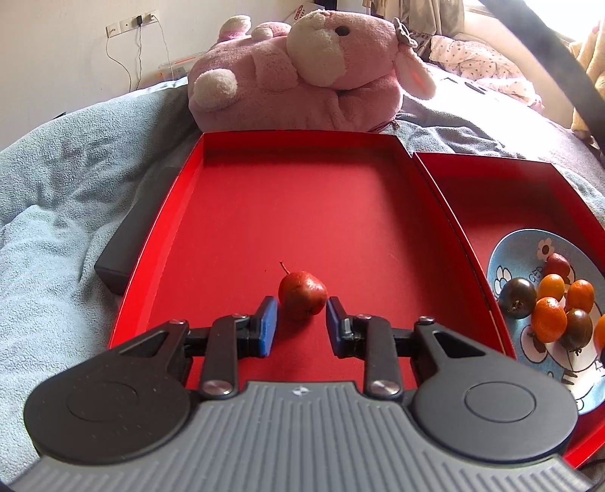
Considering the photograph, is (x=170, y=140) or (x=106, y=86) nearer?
(x=170, y=140)

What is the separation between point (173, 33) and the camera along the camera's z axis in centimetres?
133.5

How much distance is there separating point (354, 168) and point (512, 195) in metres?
0.219

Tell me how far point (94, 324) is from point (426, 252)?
30.4cm

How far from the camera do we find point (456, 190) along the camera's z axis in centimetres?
29.7

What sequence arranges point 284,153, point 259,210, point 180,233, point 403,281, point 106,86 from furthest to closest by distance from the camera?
1. point 106,86
2. point 284,153
3. point 259,210
4. point 180,233
5. point 403,281

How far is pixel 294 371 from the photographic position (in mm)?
162

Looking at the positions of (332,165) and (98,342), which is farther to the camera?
(332,165)

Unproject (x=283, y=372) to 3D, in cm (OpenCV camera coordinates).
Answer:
(-1.2, 8.3, 16.2)

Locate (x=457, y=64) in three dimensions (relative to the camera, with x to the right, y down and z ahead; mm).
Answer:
(1058, -1177, 1440)

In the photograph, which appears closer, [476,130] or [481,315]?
[481,315]

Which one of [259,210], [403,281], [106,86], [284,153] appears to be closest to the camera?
[403,281]

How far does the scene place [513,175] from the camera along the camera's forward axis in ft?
0.942

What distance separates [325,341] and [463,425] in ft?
0.450

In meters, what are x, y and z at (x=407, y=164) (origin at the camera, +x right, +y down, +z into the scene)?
(0.117, -0.082, 0.291)

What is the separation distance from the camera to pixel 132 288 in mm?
166

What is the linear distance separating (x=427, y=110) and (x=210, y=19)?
1802 mm

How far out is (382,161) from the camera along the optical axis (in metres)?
0.325

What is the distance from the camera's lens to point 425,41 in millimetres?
1489

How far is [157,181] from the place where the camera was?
0.304 metres

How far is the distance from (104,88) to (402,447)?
2.013 m

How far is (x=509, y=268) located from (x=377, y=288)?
154 millimetres

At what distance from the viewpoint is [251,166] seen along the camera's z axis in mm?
314
